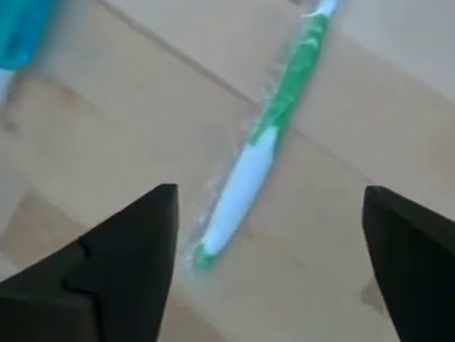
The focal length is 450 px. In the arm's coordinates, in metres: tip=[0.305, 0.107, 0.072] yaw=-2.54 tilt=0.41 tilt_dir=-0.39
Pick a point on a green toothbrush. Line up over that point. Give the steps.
Green toothbrush: pixel (300, 83)
Spot straight below the gripper: (299, 165)
Offset right in the image ≈ 0.000 m
Offset up in the image ≈ 0.034 m
Image right, in the arm's axes = (cos(yaw), sin(yaw)) = (cos(-2.54), sin(-2.54)) = (-0.824, -0.566)
Image up, in the arm's axes = (-sin(yaw), cos(yaw)) = (0.566, -0.824)
Move = offset right · image right + offset up · image up = 0.000 · (-0.824, -0.566) + 0.034 · (0.566, -0.824) = (0.019, -0.028) m
New position = tip + move = (0.305, 0.107) + (0.019, -0.028) = (0.324, 0.079) m
Length of the move = √(0.019² + (-0.028)²) = 0.034 m
Lined up before the move (within 0.02 m)? 0.034 ≥ 0.02, so no
